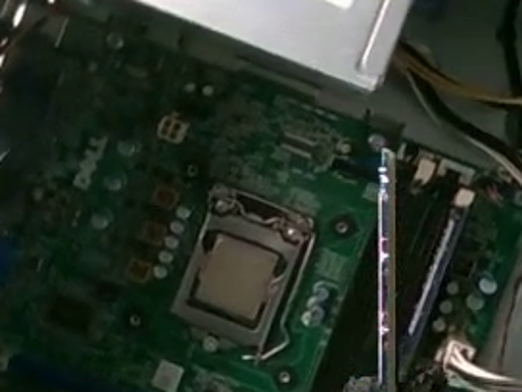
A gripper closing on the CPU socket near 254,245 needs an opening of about 4.8 cm.
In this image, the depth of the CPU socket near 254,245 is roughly 35.1 cm.
